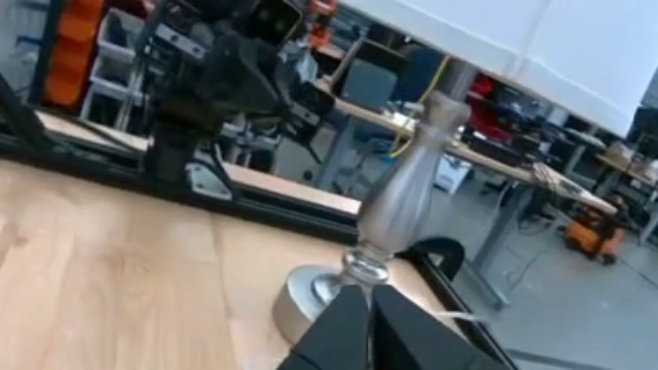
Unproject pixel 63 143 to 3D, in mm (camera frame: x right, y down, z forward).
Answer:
(-298, -46, 583)

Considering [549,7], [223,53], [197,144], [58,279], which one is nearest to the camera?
[549,7]

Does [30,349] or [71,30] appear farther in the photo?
[71,30]

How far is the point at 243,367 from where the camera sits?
0.412 metres

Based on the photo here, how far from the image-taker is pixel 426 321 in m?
0.084

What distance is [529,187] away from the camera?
9.305 ft

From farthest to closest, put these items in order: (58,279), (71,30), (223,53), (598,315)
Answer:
(598,315) > (71,30) > (223,53) > (58,279)

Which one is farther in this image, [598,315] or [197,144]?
[598,315]

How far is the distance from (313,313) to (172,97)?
28.2cm

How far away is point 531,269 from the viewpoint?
3.687 m

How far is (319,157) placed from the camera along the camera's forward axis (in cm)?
356.7

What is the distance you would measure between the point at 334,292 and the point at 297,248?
155 millimetres

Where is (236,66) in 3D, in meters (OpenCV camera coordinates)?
(-0.077, -0.097, 0.440)

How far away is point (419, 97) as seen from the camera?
98.36 inches

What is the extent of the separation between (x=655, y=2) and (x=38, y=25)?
2.461 meters

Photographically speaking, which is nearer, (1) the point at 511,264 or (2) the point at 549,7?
(2) the point at 549,7

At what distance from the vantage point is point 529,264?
12.113 ft

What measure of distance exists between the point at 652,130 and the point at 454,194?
2476 millimetres

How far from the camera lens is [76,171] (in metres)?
0.572

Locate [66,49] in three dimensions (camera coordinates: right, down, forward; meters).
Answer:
(-1.107, -0.567, 2.212)

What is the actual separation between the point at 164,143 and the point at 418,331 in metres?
0.566

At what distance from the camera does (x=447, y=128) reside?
0.443 metres

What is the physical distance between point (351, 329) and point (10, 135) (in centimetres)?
60.4
